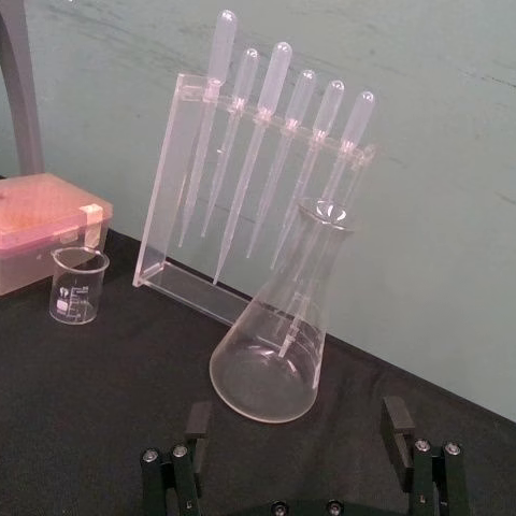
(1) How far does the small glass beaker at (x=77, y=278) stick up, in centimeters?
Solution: 4.8
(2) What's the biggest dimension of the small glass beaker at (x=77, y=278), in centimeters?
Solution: 6.0
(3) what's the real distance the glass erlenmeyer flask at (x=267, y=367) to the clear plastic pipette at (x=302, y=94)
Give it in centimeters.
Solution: 20.6
